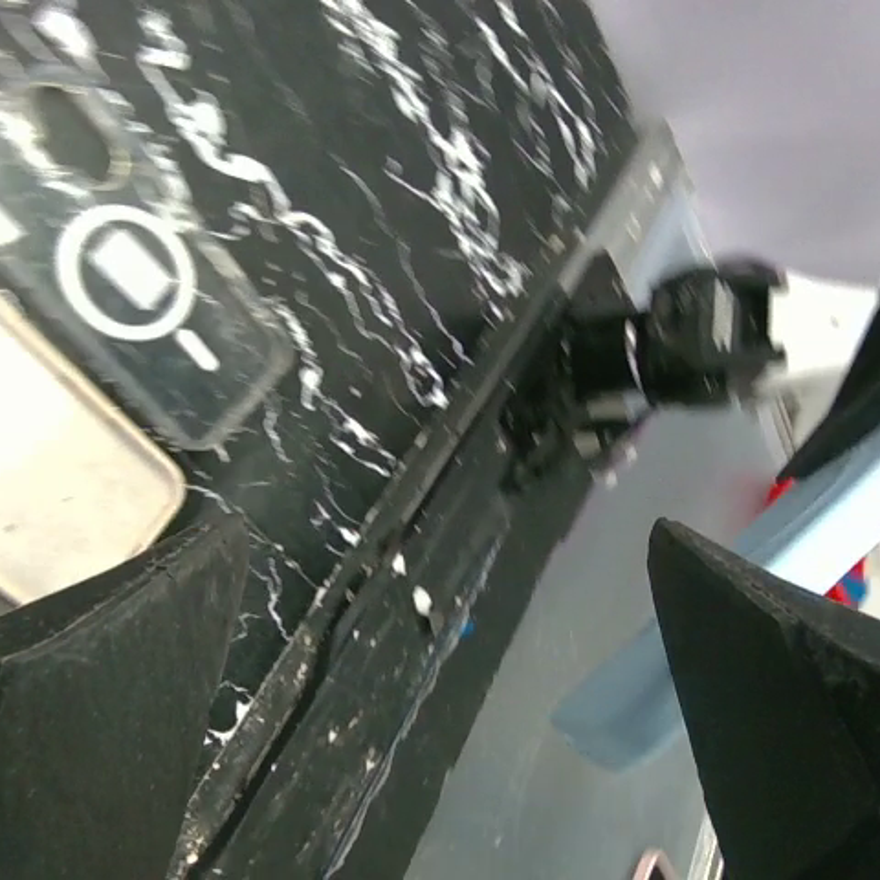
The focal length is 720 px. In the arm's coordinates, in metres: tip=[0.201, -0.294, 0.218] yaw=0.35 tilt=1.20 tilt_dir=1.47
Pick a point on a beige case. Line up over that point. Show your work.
Beige case: pixel (15, 468)
Where the gripper would land: (78, 531)
Offset right in the image ≈ -0.024 m
Offset up in the image ≈ 0.022 m
Image right, in the arm's axes = (cos(yaw), sin(yaw)) = (cos(0.35), sin(0.35)) = (0.939, 0.343)
Image up, in the arm's axes = (-sin(yaw), cos(yaw)) = (-0.343, 0.939)
Move = offset right × image right + offset up × image up = -0.024 × (0.939, 0.343) + 0.022 × (-0.343, 0.939) = (-0.030, 0.012) m
Target = tip + move = (0.201, -0.294) + (-0.030, 0.012) = (0.171, -0.282) m
Distance to move = √((-0.030)² + 0.012²) = 0.032 m
Already lined up (within 0.02 m)? 0.032 ≥ 0.02, so no
